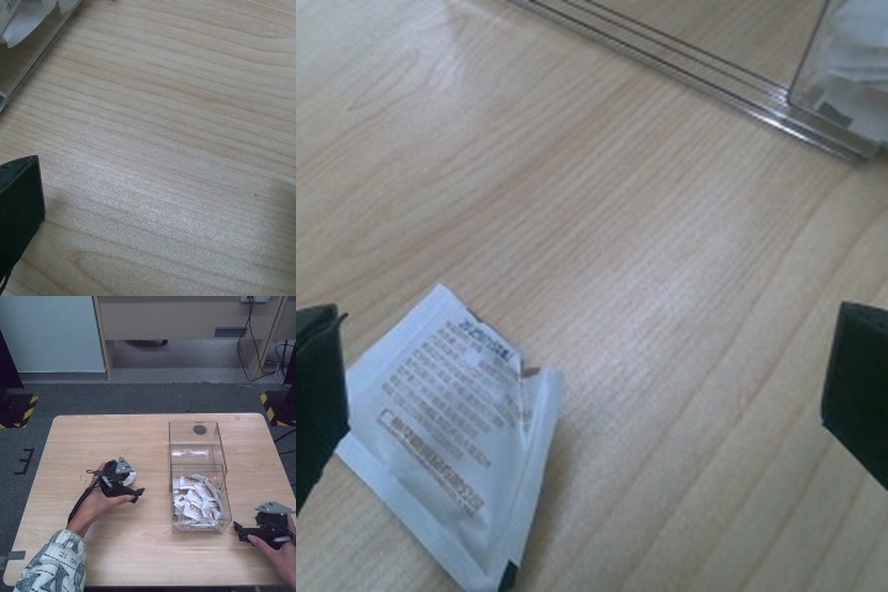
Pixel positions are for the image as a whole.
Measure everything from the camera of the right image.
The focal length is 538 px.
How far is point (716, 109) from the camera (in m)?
0.173
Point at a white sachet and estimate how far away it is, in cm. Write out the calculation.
Location: (447, 428)
Edges: (393, 510), (544, 368)
Size in pixels = √((544 − 393)² + (510 − 368)²) = 207 px
Actual size ≈ 4.8 cm
Distance from the camera = focal length × actual size ÷ size in pixels = 538 × 4.8 ÷ 207 = 12.5 cm
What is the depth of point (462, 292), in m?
0.151
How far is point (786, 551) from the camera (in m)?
0.113
